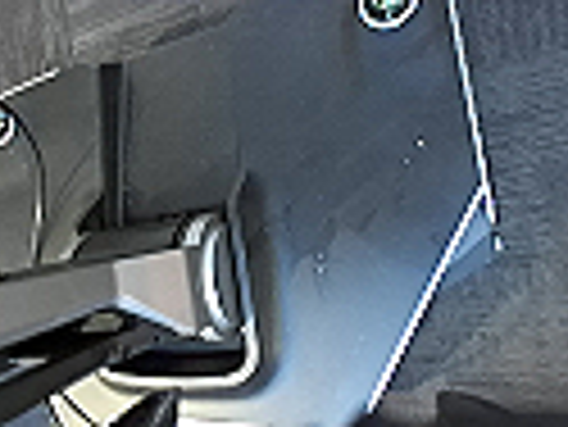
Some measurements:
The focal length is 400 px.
Check which of the spot at (538, 47) and the spot at (420, 38) is farther from the camera.
a: the spot at (420, 38)
b: the spot at (538, 47)
Answer: b
Distance of the spot at (247, 356) from the lens?
a: 68.7 cm
b: 39.5 cm
c: 119.6 cm
Answer: b
Quick one: the spot at (352, 206) or the spot at (556, 274), which is farther out from the camera?
a: the spot at (556, 274)
b: the spot at (352, 206)
Answer: a
From this vantage point, how far off is the spot at (288, 265)?
a: 19.1 cm
b: 41.2 cm
Answer: b
How far is the spot at (247, 356) to the spot at (352, 206)?
a: 18.2 cm
b: 9.1 cm
Answer: a
What's the straight distance from the spot at (288, 265) over to the spot at (538, 47)?
a: 78.6 cm
b: 51.5 cm
Answer: b
